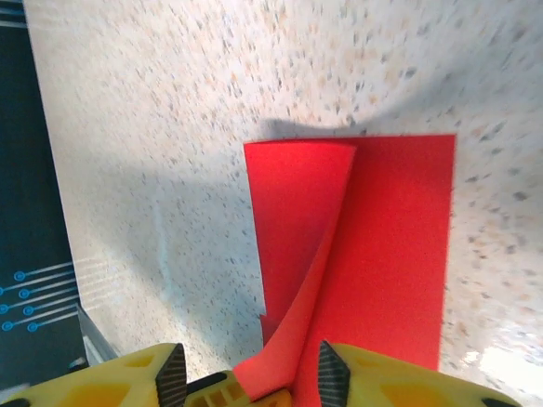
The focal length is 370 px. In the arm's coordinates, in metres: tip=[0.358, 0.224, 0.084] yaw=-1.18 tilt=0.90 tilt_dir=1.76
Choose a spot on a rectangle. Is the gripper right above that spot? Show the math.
Rectangle: at (394, 241)
Spot straight below the gripper: (410, 275)
Offset right in the picture: about -0.008 m
Offset up in the picture: about 0.012 m
Picture right, in the arm's axes = (cos(yaw), sin(yaw)) = (cos(-1.18), sin(-1.18)) = (0.381, -0.925)
Picture up, in the arm's axes = (-sin(yaw), cos(yaw)) = (0.925, 0.381)
Move = offset right * picture right + offset up * picture up = -0.008 * (0.381, -0.925) + 0.012 * (0.925, 0.381) = (0.008, 0.012) m
New position = tip + move = (0.358, 0.224) + (0.008, 0.012) = (0.366, 0.236) m
Length of the move = sqrt(0.008^2 + 0.012^2) = 0.014 m
Lined up (within 0.02 m)? 0.014 < 0.02, so yes
